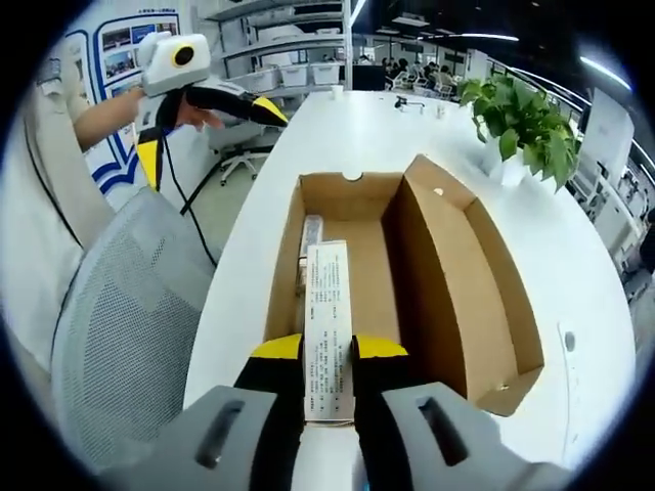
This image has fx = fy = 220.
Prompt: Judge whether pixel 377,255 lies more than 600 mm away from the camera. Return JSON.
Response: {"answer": false}

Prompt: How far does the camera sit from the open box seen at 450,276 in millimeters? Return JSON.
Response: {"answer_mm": 179}

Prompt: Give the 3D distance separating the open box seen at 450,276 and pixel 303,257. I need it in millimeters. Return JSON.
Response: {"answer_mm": 176}

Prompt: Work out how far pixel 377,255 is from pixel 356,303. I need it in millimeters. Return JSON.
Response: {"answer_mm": 81}

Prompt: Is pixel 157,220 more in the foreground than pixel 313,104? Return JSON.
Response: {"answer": true}

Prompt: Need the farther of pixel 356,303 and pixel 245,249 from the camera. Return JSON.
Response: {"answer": "pixel 245,249"}

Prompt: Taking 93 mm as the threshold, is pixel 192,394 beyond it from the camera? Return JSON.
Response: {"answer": true}

